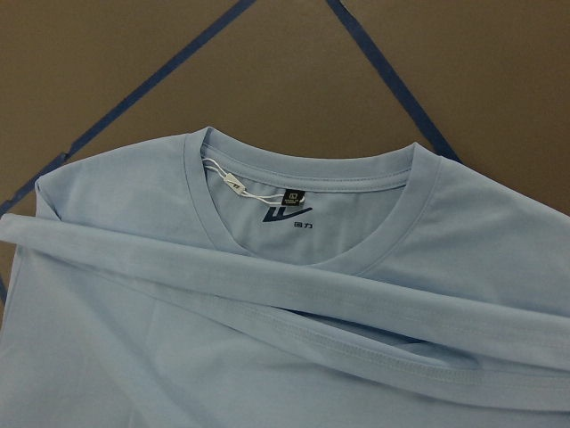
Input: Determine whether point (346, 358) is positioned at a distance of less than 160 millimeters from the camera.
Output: No
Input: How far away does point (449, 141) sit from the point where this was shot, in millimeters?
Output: Looks like 280 millimeters.
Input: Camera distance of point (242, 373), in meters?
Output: That's 0.307 meters.
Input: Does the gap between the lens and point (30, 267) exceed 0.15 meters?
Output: Yes
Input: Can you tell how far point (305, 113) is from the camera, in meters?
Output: 0.311 meters or so.
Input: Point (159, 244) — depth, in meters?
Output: 0.333 meters.
